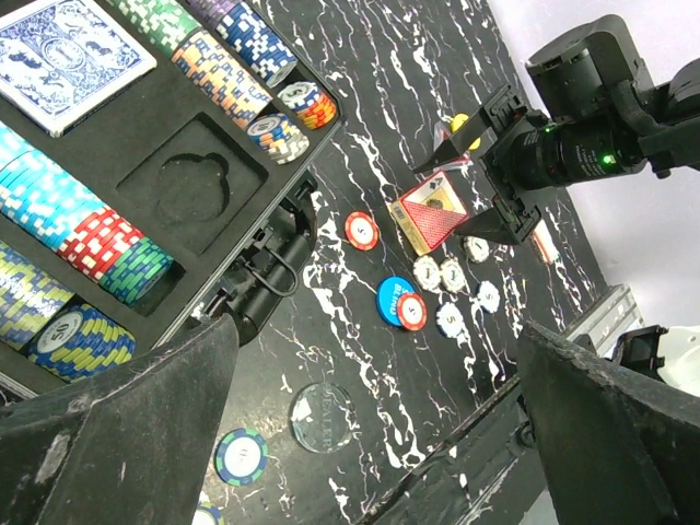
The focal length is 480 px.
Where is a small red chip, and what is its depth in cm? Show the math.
Pixel: (360, 229)
Edge pixels: (348, 217), (375, 245)
Span in the image = sqrt((375 - 348)^2 + (245 - 217)^2) = 39 px
Real span ≈ 4.0 cm
Distance from the camera = focal length * real span / span in the image = 480 * 4.0 / 39 = 49.2 cm
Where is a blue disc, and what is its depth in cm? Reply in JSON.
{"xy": [396, 287], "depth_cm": 48.2}
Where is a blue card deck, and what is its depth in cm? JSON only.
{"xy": [55, 54], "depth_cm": 28.3}
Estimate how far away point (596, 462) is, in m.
0.092
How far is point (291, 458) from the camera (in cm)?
37.4
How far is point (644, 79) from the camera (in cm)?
35.7
